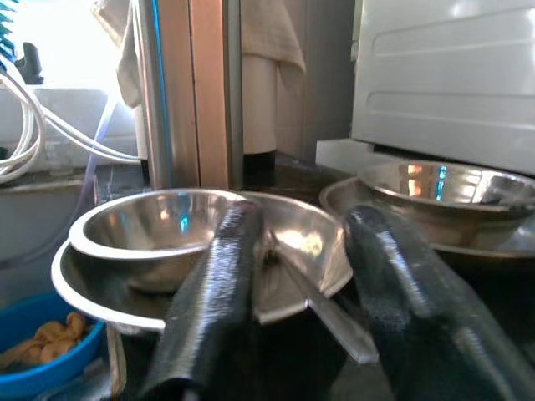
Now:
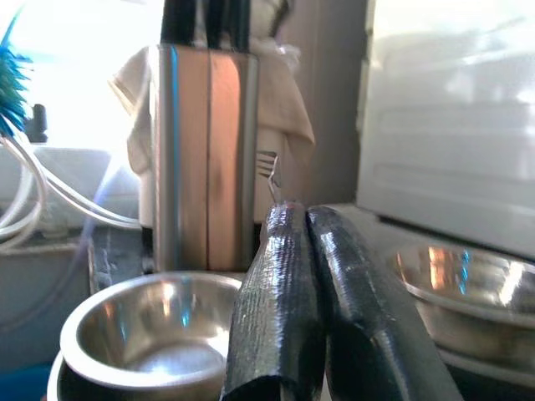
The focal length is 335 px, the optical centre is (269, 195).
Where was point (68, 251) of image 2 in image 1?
[75, 186]
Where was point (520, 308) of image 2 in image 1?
[487, 209]
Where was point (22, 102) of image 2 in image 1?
[9, 34]
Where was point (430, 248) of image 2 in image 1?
[410, 165]
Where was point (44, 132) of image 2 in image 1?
[40, 74]
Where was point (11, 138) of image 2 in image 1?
[5, 73]
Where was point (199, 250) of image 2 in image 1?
[192, 173]
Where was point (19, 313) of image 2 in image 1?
[39, 244]
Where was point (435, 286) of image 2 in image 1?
[412, 195]
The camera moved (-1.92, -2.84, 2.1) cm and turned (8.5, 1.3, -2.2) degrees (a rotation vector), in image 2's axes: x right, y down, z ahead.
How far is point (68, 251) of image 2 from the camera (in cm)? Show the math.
Match in image 1: (75, 186)
Lens distortion: small
Without the rotation = (75, 186) rotated by (-8.5, -1.3, 2.2) degrees = (63, 228)
Parallax in y = 228 - 251 = -23 px
Pixels from centre = 228 - 195 = 33 px
Depth = (focal length × move down - pixels from centre × move ahead) / parallax = (335 × (-2.84) - 33 × 2.1) / (-23) = (-951.4 - 69.3) / (-23) = -1020.7 / (-23) = 44.4 cm
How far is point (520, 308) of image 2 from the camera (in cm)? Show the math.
Match in image 1: (487, 209)
Lens distortion: small
Without the rotation = (487, 209) rotated by (-8.5, -1.3, 2.2) degrees = (479, 267)
Parallax in x = 479 - 520 = -41 px
Pixels from centre = 479 - 269 = 210 px
Depth = (focal length × move right - pixels from centre × move ahead) / parallax = (335 × (-1.92) - 210 × 2.1) / (-41) = (-643.2 - 441) / (-41) = -1084.2 / (-41) = 26.4 cm
